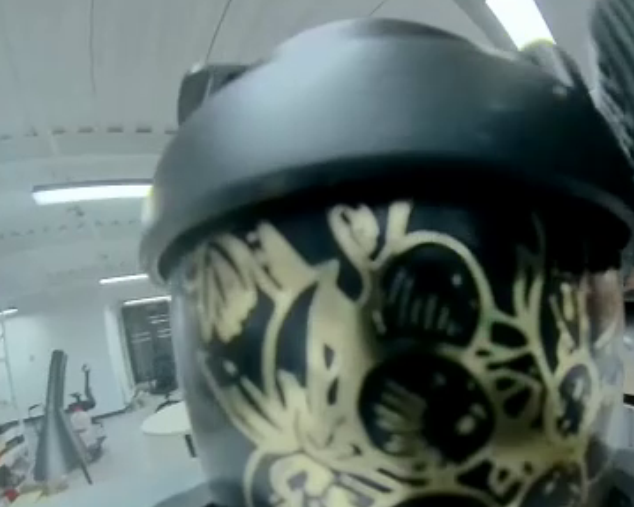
Prompt: Please report the distance between the lens and the black bottle located at (412, 396). I need it in inches. It may not be in the frame, in which case answer "NOT_FOUND".
Response: roughly 2.6 in

Prompt: Range to the spot at pixel (354, 239) in inches?
Response: roughly 3.2 in

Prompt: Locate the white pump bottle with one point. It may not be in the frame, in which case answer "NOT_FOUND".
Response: NOT_FOUND

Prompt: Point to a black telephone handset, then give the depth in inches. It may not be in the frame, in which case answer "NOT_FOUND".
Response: NOT_FOUND

Prompt: distance from camera to the spot at pixel (359, 278) in inches?
Response: roughly 3.1 in

